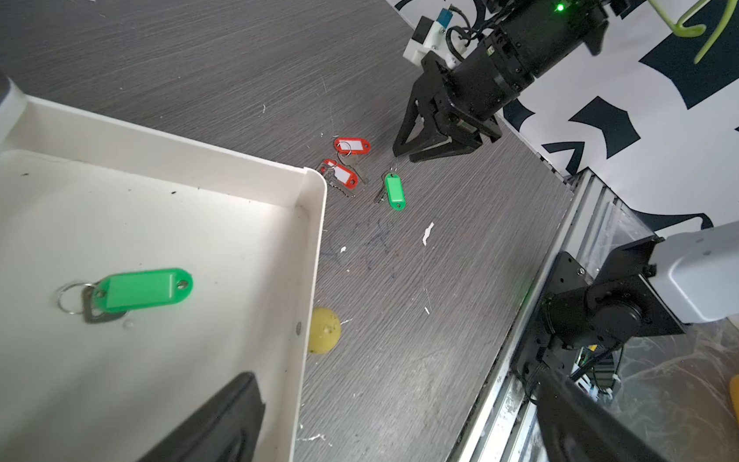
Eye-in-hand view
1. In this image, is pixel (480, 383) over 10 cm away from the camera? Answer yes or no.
yes
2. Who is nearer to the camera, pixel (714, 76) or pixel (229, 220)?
pixel (229, 220)
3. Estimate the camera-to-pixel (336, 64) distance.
about 43 cm
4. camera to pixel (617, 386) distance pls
about 37 cm
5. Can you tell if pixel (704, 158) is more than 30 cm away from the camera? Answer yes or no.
yes
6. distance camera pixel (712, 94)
about 37 cm
